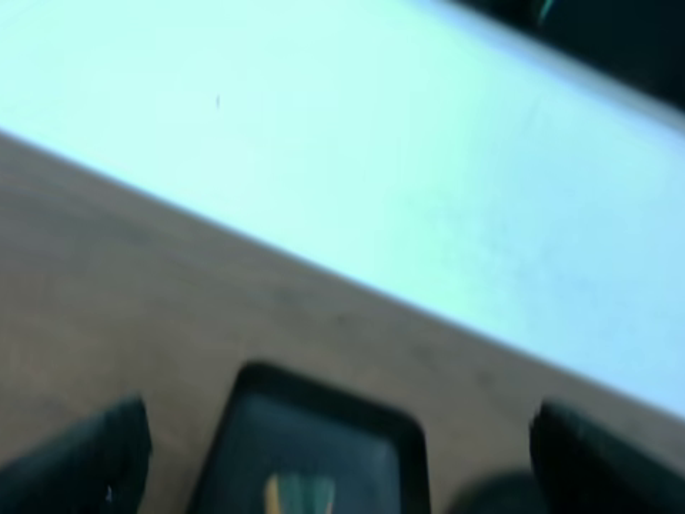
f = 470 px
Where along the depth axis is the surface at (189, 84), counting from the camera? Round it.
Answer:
Approx. 55 centimetres
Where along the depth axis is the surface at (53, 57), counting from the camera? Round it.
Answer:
Approx. 55 centimetres
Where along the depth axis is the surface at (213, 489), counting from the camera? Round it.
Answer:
Approx. 36 centimetres
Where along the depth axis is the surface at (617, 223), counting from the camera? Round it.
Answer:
Approx. 57 centimetres
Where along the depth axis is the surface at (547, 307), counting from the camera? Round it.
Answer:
Approx. 64 centimetres
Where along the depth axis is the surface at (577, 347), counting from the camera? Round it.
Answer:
Approx. 67 centimetres
